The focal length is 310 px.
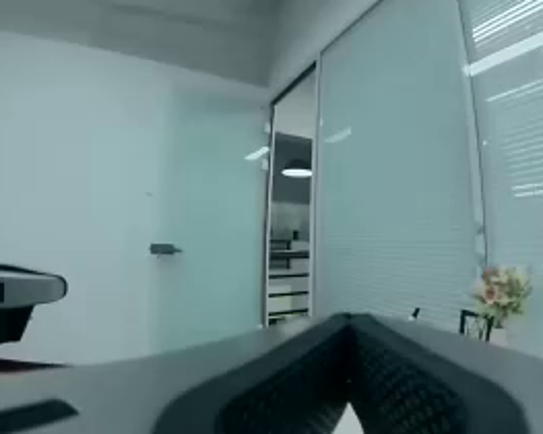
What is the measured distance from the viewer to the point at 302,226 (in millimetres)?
2896

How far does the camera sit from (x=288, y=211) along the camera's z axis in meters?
2.89

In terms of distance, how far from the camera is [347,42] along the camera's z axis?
161.9 cm

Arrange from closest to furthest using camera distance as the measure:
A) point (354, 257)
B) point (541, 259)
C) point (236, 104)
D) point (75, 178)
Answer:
point (541, 259) → point (354, 257) → point (75, 178) → point (236, 104)

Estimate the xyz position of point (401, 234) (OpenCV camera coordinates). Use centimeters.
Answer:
(52.2, 8.4, 119.9)

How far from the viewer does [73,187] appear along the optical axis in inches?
91.25

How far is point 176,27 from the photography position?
2.61m

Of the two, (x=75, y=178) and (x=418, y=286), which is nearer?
(x=418, y=286)

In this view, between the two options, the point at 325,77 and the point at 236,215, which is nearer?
the point at 325,77

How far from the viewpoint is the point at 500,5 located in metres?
0.71

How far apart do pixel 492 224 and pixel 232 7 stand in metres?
3.12

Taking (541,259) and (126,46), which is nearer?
(541,259)

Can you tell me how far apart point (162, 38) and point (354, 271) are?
101.50 inches

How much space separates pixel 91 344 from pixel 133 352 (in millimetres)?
308

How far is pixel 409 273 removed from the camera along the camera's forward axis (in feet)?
3.78

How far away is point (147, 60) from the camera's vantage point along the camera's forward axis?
98.24 inches

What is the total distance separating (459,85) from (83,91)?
2.70 meters

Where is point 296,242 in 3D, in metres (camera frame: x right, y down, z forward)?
(0.220, 0.238, 2.881)

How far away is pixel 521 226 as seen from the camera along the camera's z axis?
71.7cm

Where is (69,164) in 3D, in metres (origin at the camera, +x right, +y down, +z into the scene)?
(-1.583, -0.347, 2.312)

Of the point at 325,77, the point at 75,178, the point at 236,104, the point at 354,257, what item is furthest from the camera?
the point at 236,104

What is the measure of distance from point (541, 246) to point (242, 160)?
7.726 feet

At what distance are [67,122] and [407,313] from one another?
268.3cm
